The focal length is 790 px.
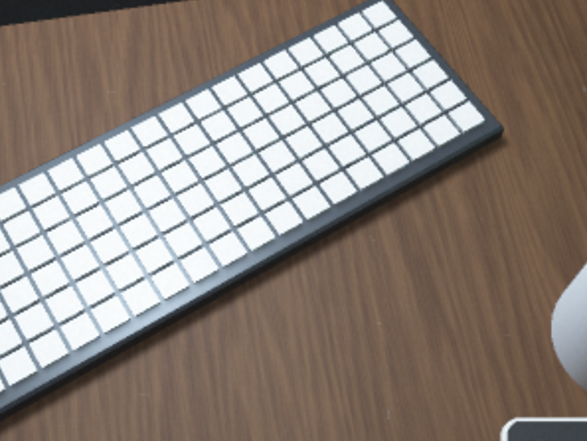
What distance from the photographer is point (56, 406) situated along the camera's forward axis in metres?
0.428

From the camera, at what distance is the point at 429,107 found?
504 millimetres

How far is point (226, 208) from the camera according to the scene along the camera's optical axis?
1.539ft

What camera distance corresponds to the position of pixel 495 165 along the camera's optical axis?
0.504 metres

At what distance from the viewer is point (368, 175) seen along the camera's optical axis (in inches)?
18.91

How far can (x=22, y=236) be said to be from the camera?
46.0 cm

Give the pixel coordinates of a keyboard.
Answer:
(113,244)

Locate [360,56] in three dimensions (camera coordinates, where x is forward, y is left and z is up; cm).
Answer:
(52.7, -4.3, 10.4)

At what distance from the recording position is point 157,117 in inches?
19.83

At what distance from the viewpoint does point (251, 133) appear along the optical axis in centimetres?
49.4

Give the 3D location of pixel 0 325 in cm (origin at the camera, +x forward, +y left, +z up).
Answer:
(43.3, 16.2, -5.8)
